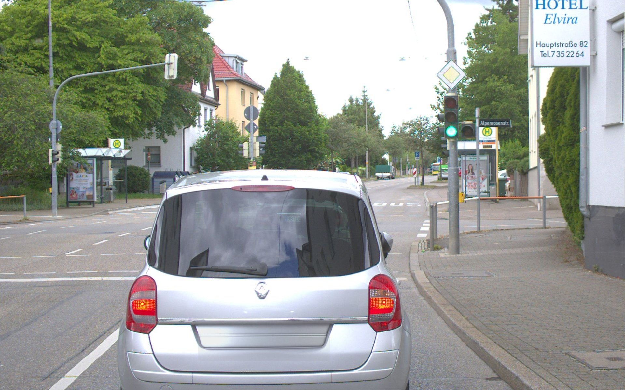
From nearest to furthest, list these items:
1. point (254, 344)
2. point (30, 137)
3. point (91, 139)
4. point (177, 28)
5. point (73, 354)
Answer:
1. point (254, 344)
2. point (73, 354)
3. point (30, 137)
4. point (91, 139)
5. point (177, 28)

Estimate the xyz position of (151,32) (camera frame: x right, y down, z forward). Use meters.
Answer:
(-9.05, -9.02, 63.56)

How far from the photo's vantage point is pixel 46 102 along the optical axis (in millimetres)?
49008

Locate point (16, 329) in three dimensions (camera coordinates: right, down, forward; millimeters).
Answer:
(-3010, 1407, 11433)

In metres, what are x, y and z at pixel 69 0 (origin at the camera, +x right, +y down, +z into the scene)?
(-13.69, -10.79, 63.47)

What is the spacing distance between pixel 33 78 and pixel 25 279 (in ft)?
147

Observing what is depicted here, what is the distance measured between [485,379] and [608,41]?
8275mm

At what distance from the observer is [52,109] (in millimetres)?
48845

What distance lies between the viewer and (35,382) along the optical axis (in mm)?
8327

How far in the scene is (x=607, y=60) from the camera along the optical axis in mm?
15594

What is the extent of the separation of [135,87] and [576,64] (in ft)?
157

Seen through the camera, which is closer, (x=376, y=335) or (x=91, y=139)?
(x=376, y=335)

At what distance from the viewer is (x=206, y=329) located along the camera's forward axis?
19.1 ft

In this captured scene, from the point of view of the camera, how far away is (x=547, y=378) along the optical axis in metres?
8.11

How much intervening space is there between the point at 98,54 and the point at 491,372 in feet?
183

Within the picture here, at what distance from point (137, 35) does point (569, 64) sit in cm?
5021

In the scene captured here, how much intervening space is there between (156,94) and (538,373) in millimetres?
56439

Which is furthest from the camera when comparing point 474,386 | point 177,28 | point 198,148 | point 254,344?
point 198,148

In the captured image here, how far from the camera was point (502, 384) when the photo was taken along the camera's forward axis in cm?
834

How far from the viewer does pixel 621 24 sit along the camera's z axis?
595 inches

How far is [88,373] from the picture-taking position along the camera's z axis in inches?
343

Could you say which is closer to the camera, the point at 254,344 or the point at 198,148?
the point at 254,344
